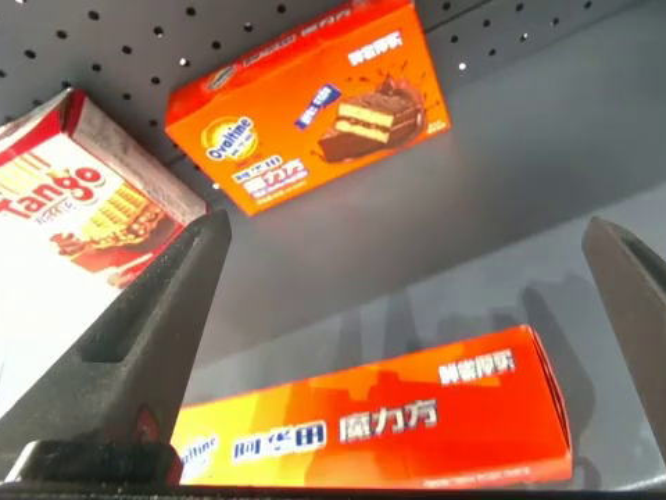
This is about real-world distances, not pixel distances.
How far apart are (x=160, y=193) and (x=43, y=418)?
29.0 centimetres

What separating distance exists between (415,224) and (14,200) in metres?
0.262

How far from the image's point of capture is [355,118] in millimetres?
320

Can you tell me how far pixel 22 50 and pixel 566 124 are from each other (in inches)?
13.54

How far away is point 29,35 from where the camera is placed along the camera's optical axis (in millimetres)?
282

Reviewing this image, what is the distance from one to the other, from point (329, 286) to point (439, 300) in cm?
7.7

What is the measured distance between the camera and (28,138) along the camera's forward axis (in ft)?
0.943

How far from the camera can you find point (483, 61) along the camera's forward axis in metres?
0.342

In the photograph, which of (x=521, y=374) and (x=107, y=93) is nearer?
(x=521, y=374)

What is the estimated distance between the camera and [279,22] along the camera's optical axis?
0.300 meters

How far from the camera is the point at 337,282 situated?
307mm

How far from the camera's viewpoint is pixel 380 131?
0.330 m

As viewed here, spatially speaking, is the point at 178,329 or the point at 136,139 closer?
the point at 178,329

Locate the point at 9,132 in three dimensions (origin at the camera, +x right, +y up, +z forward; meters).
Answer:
(-0.203, 0.074, 0.303)

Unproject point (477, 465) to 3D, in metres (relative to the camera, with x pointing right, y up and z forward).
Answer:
(0.040, -0.060, 0.123)

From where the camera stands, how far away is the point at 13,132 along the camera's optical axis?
299 mm

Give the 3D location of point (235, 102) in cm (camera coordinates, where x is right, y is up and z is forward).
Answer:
(-6.1, 9.3, 29.4)

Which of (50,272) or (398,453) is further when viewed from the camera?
(50,272)

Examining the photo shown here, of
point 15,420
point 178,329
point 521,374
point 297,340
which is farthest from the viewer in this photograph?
point 297,340

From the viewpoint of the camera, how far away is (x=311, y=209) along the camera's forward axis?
35.4cm

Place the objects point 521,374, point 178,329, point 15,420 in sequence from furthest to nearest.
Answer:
point 521,374 → point 178,329 → point 15,420

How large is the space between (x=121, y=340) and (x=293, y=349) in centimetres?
21.8

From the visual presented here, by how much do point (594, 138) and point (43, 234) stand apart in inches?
15.05
